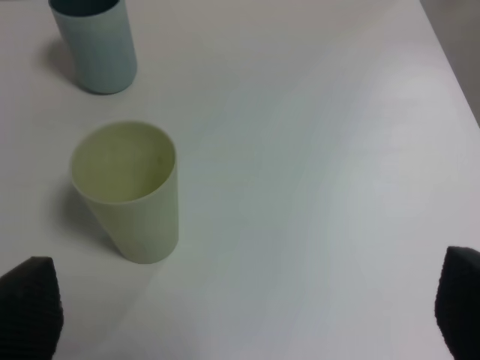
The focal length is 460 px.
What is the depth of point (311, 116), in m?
0.514
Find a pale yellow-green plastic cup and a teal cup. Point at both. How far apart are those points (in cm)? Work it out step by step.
Pale yellow-green plastic cup: pixel (124, 164), depth ~ 36.7 cm
Teal cup: pixel (94, 26), depth ~ 42.9 cm
Difference in the image plane ~ 13.7 cm
Depth difference = 42.9 - 36.7 = 6.2 cm
Straight-line distance = sqrt(difference in the image plane**2 + depth difference**2) = sqrt(13.7**2 + 6.2**2) = 15.0 cm
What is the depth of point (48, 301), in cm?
11.1
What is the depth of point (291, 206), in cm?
44.3
